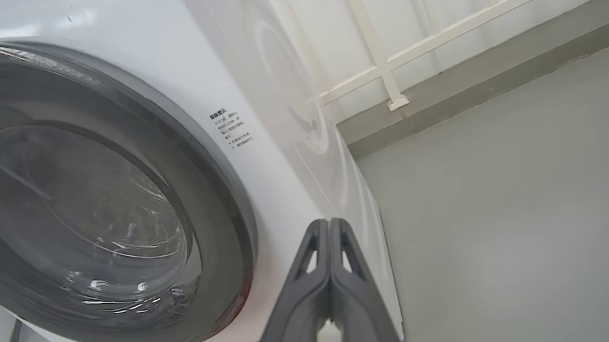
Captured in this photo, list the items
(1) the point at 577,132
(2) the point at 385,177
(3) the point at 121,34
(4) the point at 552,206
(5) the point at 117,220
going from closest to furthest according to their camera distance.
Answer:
(3) the point at 121,34, (5) the point at 117,220, (4) the point at 552,206, (1) the point at 577,132, (2) the point at 385,177

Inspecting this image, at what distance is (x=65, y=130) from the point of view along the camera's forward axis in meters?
0.432

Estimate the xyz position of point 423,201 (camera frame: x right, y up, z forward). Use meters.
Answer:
(0.333, -0.087, 0.923)

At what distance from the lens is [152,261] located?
0.566m

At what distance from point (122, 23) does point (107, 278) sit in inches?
17.06

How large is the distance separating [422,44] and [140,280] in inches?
46.95

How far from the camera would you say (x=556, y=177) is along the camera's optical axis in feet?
2.436

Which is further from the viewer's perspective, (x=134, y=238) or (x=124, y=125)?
(x=134, y=238)

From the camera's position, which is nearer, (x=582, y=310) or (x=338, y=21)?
(x=582, y=310)

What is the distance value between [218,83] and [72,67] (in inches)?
5.48

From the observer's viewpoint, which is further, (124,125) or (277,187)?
(277,187)

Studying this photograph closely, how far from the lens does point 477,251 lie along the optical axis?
68.6cm

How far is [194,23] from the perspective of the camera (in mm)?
361

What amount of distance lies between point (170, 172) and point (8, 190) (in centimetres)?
31.6

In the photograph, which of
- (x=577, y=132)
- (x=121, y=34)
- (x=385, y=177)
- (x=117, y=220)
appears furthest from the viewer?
(x=385, y=177)

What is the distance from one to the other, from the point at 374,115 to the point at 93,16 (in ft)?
3.755

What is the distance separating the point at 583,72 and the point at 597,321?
90.3 cm

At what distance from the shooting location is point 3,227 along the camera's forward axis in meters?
0.526

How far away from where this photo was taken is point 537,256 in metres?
0.603

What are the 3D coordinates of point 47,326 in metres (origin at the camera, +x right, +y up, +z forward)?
(-0.449, -0.271, 0.566)

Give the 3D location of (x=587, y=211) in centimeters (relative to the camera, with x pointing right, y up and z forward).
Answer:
(56.0, -7.8, 62.5)

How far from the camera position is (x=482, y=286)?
0.610 m

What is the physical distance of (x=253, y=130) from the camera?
1.336 feet
